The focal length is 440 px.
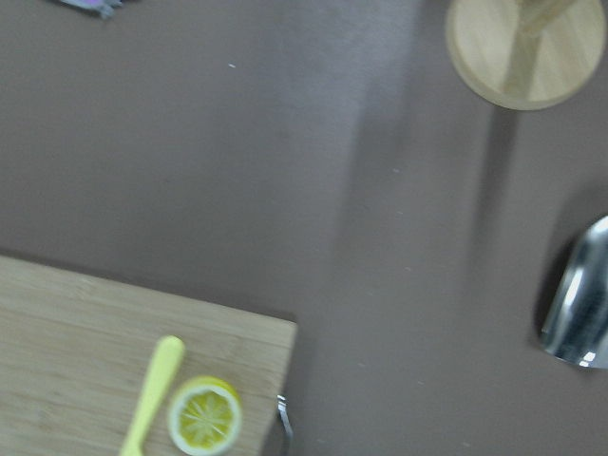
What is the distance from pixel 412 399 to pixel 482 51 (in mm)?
325

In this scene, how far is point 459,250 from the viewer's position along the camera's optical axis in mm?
405

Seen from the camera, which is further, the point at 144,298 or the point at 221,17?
the point at 221,17

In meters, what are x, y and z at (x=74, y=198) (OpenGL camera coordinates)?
(-0.210, 0.026, -0.400)

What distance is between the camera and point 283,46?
41.5cm

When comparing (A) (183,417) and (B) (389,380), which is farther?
(B) (389,380)

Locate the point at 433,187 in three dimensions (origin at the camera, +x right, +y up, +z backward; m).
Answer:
(0.119, 0.036, -0.409)

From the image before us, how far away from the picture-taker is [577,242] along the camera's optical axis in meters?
0.404

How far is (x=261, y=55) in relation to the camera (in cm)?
41.3

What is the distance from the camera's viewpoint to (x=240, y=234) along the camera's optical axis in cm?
40.2

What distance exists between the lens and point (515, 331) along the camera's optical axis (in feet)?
1.316

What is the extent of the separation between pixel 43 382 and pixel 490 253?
40.8cm

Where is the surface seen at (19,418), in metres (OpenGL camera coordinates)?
(-0.240, -0.161, -0.367)

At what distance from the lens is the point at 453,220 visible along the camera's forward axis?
1.335ft

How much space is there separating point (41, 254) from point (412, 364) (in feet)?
1.145

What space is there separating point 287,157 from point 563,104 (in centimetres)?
26.8

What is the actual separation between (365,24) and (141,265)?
307mm

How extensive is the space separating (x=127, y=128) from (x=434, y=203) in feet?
0.958

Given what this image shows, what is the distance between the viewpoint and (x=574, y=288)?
15.08 inches

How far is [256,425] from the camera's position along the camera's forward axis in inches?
14.66

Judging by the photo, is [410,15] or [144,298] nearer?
[144,298]
